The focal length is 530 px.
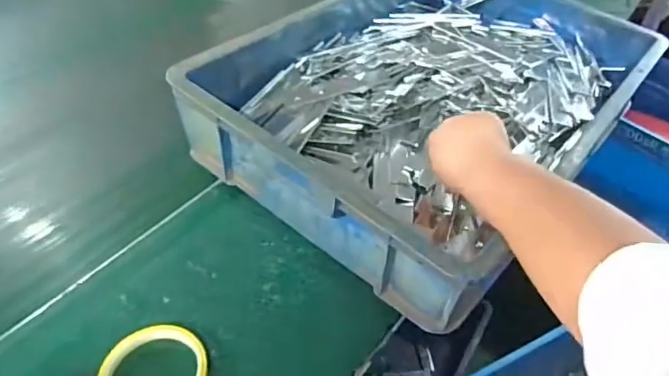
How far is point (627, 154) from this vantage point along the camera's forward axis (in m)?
1.134

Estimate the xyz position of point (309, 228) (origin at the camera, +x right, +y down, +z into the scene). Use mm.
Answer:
(-25, 45, 598)

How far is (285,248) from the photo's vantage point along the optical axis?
607mm

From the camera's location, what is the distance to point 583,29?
0.828 m

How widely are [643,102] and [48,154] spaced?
4.806 feet

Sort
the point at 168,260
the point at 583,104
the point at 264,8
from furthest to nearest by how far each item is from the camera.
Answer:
the point at 264,8 > the point at 583,104 > the point at 168,260

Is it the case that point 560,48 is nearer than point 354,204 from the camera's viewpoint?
No

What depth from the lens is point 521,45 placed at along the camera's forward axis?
0.798 m

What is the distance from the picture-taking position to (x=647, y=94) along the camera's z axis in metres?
1.425

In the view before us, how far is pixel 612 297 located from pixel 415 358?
3.508 feet

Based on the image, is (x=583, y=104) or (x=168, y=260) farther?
(x=583, y=104)

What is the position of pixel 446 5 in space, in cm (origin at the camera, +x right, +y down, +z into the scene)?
(18.7, -30.0, 85.8)

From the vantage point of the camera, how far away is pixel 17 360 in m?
0.515

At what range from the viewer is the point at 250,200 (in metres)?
0.661

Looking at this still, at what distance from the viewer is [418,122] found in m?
0.723

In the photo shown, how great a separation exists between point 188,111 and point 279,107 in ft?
0.374

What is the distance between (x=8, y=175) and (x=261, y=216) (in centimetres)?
39.2

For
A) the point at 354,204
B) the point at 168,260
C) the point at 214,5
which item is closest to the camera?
the point at 354,204

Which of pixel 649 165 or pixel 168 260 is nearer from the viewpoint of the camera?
pixel 168 260

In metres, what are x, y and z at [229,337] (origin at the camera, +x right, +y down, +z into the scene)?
(-0.100, 0.147, 0.540)

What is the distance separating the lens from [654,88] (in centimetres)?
139.9

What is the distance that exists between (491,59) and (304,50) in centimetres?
26.8

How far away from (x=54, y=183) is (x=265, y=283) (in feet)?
1.355
